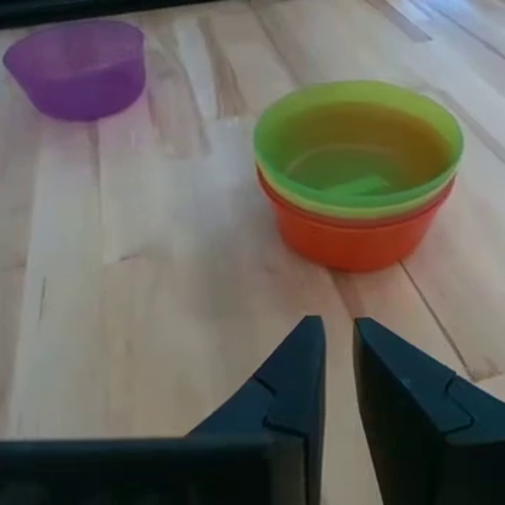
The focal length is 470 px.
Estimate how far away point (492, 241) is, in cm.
30.3
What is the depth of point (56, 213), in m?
0.326
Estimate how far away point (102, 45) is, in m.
0.466
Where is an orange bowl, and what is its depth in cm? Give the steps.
Position in the image: (356, 250)
Endpoints: (280, 233), (425, 233)
Apparent size = 425 − 280 = 145 px
Physical size ≈ 8.5 cm
Distance = focal length × physical size ÷ apparent size = 470 × 8.5 ÷ 145 = 27.6 cm
